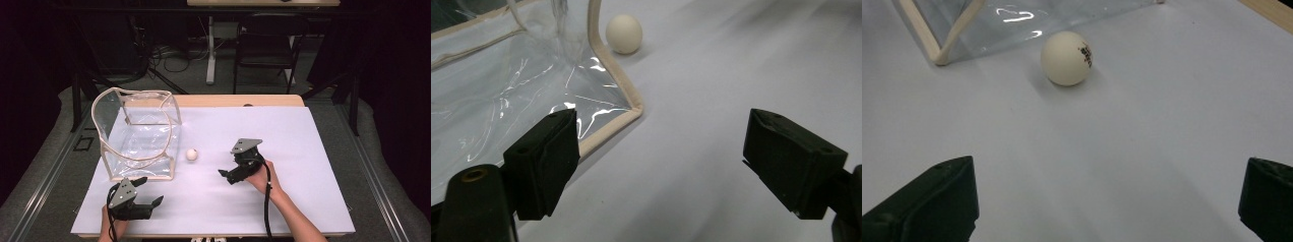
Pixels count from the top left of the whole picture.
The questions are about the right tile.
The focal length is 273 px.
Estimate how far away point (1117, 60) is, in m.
0.24
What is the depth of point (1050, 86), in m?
0.22
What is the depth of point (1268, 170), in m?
0.08
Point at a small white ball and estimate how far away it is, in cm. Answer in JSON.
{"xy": [1067, 58], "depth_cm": 19.2}
